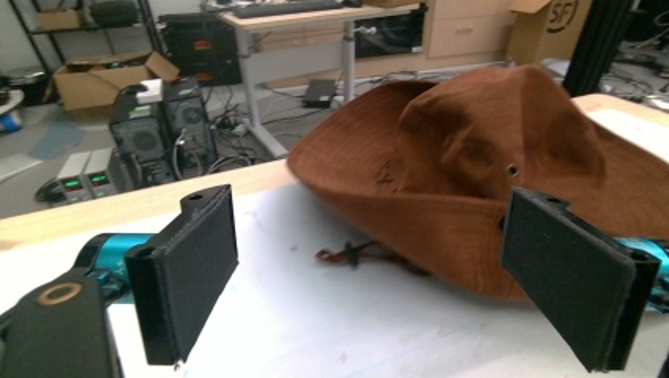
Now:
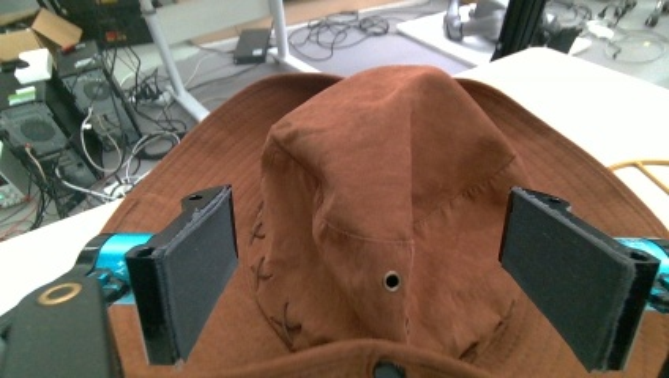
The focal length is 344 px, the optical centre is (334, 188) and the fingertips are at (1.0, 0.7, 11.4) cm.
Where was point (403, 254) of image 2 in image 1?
[519, 156]
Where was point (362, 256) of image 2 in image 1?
[493, 156]
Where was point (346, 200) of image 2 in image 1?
[481, 125]
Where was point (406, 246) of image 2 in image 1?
[521, 153]
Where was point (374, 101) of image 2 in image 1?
[495, 78]
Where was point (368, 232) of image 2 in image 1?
[497, 142]
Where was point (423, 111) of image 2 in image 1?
[526, 88]
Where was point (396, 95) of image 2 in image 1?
[510, 75]
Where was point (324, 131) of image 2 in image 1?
[461, 93]
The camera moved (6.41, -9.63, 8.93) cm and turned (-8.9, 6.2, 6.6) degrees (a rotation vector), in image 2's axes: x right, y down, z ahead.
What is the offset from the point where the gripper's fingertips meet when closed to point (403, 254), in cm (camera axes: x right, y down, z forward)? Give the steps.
Match in image 1: (519, 156)
Lens distortion: small
With the camera's turn undone = (519, 156) rotated by (8.9, -6.2, -6.6) degrees = (471, 85)
Parallax in y = 85 − 254 = -169 px
Pixels from centre = 85 − 188 = -103 px
Depth = (focal length × move down − pixels from centre × move ahead) ÷ parallax = (344 × (-9.63) − (-103) × 8.93) ÷ (-169) = (-3312.72 − (-919.79)) ÷ (-169) = -2392.93 ÷ (-169) = 14.2 cm
Right of the camera = (x − centre x) × depth ÷ focal length = (403 − 334) × 14.2 ÷ 344 = 2.8 cm
Down from the camera = (y − centre y) × depth ÷ focal length = (254 − 188) × 14.2 ÷ 344 = 2.7 cm
Offset = (right, down, depth) − fingertips = (2.8, 2.7, 14.2) − (1.0, 0.7, 11.4) = (1.8, 2.0, 2.8) cm
Between the fingers? no
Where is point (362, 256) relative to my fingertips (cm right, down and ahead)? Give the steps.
Match in image 1: (493, 156)
Lens distortion: small
With the camera's turn undone = (493, 156) rotated by (8.9, -6.2, -6.6) degrees = (446, 88)
Parallax in y = 88 − 256 = -168 px
Pixels from centre = 88 − 188 = -100 px
Depth = (focal length × move down − pixels from centre × move ahead) ÷ parallax = (344 × (-9.63) − (-100) × 8.93) ÷ (-168) = (-3312.72 − (-893)) ÷ (-168) = -2419.72 ÷ (-168) = 14.4 cm
Right of the camera = (x − centre x) × depth ÷ focal length = (362 − 334) × 14.4 ÷ 344 = 1.2 cm
Down from the camera = (y − centre y) × depth ÷ focal length = (256 − 188) × 14.4 ÷ 344 = 2.8 cm
Offset = (right, down, depth) − fingertips = (1.2, 2.8, 14.4) − (1.0, 0.7, 11.4) = (0.2, 2.1, 3.0) cm
Between the fingers? no
